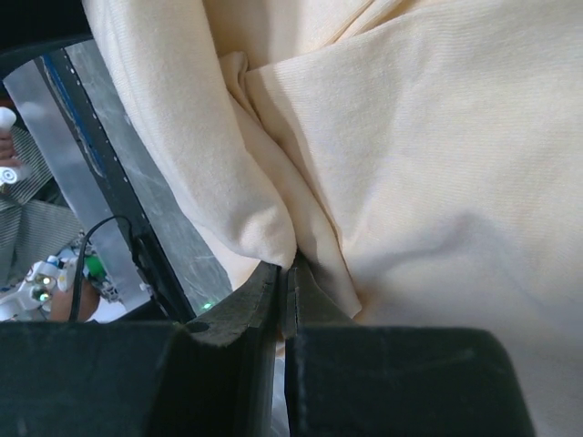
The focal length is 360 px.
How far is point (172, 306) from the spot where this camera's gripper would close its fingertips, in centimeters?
26.1

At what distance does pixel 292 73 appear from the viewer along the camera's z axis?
10.6cm

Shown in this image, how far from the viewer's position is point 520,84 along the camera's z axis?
6.8cm

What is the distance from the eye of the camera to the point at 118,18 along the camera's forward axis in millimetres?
102

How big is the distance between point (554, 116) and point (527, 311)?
0.051 metres

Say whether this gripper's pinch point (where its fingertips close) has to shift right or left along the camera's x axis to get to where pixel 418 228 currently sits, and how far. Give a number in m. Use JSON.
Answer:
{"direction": "right", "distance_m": 0.039}

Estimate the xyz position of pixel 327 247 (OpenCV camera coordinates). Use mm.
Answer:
(10, 11, 127)

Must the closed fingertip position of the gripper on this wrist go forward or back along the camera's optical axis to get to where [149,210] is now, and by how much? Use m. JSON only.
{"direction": "forward", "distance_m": 0.172}

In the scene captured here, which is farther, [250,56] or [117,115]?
[117,115]

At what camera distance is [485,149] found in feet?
0.258

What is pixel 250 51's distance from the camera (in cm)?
12.3

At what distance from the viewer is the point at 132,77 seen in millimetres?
107

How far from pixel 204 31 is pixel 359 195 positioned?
0.227 feet

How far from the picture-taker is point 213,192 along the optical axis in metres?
0.116

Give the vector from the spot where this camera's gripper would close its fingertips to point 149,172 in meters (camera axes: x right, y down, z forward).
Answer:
(-0.110, -0.053, 0.128)

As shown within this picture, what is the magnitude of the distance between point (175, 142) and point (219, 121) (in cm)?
1.5

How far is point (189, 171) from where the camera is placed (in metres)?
0.114

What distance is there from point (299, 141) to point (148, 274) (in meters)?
0.323

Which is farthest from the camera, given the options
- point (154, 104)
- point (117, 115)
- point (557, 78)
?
point (117, 115)

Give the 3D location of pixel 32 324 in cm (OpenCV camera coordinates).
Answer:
(-2.6, 1.1, 3.4)

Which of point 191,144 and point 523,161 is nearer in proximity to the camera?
point 523,161

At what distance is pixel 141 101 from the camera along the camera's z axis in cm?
10.8

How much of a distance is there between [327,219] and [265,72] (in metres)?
0.053

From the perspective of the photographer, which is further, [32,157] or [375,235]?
[32,157]

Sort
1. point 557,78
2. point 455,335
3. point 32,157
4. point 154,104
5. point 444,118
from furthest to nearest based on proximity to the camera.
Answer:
point 32,157
point 154,104
point 444,118
point 557,78
point 455,335

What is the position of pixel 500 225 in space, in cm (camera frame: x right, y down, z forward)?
(4.6, 0.2, 8.2)

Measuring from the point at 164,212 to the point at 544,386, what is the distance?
269mm
